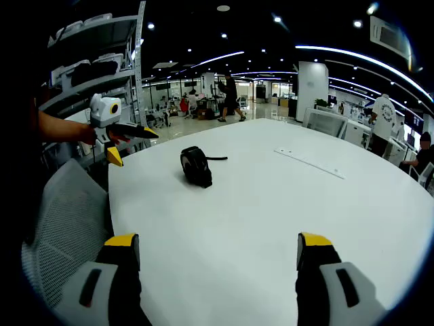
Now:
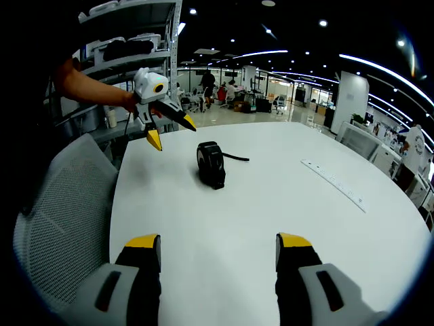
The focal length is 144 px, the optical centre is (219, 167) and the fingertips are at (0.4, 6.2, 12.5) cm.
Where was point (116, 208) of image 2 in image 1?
[116, 226]
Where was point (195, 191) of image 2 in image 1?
[187, 193]
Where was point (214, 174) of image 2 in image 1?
[202, 175]
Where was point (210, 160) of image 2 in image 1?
[196, 162]
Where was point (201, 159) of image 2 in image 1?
[186, 163]
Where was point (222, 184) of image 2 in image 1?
[210, 182]
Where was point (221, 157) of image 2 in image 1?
[205, 158]
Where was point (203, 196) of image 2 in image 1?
[196, 196]
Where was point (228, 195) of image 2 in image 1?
[217, 192]
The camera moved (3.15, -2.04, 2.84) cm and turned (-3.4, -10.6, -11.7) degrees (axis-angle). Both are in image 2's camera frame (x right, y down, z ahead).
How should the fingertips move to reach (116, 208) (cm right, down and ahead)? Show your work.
Same point in image 1: (116, 226)
Lens distortion: too large to triangulate
Estimated depth ~ 24.5 cm
Right of the camera ~ -22.3 cm
Down from the camera ~ 8.7 cm
Offset = (right, down, depth) - fingertips = (-22.3, 8.7, 24.5) - (0.4, 6.2, 12.5) = (-22.7, 2.5, 12.0) cm
Between the fingers? no
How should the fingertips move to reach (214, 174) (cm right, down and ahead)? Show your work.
Same point in image 1: (202, 175)
Lens distortion: small
With the camera's turn undone = (202, 175) rotated by (3.4, 10.6, 11.7) degrees = (228, 166)
Shift in x = 228 - 214 = 14 px
Pixels from centre = 228 - 219 = 9 px
Depth = (focal length * move right - pixels from centre * move ahead) / shift = (144 * 3.15 - 9 * 2.84) / 14 = (453.6 - 25.56) / 14 = 428.04 / 14 = 30.6 cm
Right of the camera = (x - centre x) * depth / focal length = (214 - 219) * 30.6 / 144 = -1.1 cm
Down from the camera = (y - centre y) * depth / focal length = (174 - 167) * 30.6 / 144 = 1.5 cm
Offset = (right, down, depth) - fingertips = (-1.1, 1.5, 30.6) - (0.4, 6.2, 12.5) = (-1.5, -4.7, 18.1) cm
Between the fingers? no
